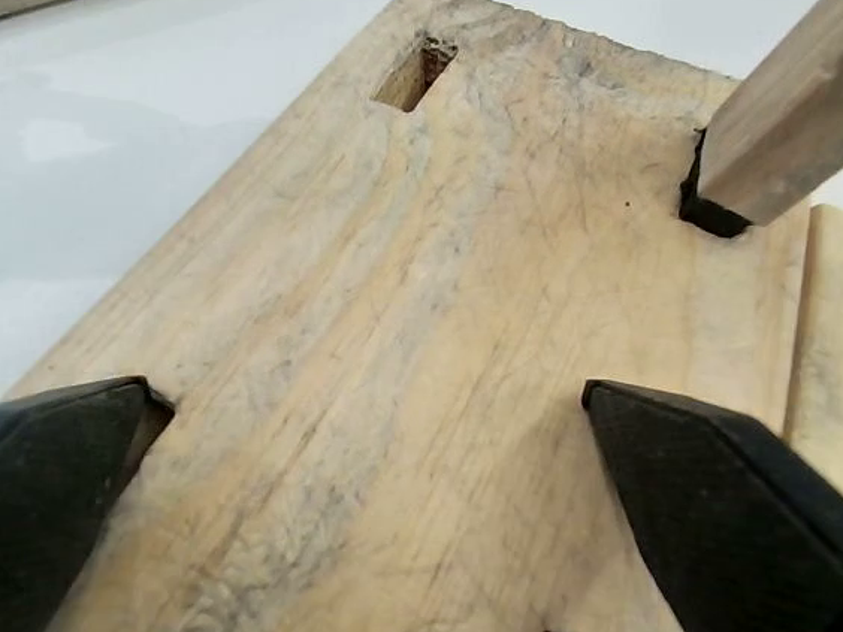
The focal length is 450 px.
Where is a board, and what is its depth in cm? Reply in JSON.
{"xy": [372, 507], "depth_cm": 8.0}
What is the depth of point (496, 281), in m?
0.10
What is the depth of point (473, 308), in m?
0.10
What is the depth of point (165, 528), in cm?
7.9
